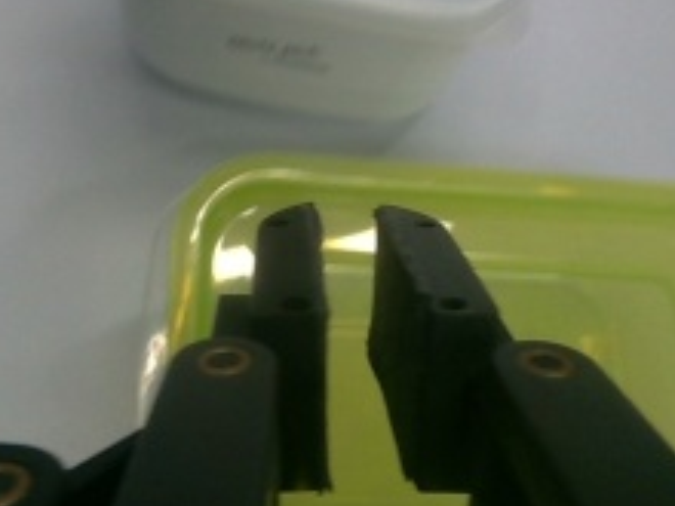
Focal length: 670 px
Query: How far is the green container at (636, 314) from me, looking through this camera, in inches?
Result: approximately 8.5 in
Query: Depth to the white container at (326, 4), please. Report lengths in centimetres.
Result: approximately 15.9 cm
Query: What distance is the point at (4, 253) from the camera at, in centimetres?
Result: approximately 18.1 cm
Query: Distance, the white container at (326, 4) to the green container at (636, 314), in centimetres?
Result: approximately 13.8 cm
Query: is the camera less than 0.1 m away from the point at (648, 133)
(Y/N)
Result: N
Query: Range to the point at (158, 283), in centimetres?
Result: approximately 18.7 cm
